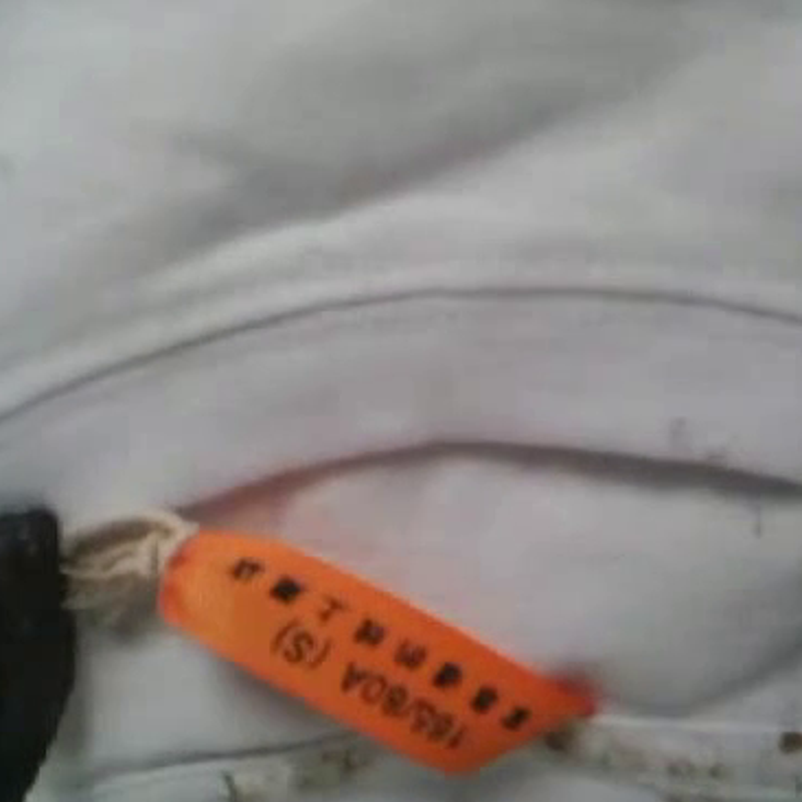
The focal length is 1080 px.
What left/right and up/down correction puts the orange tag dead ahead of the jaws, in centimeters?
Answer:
Left by 1.3 cm, down by 0.1 cm
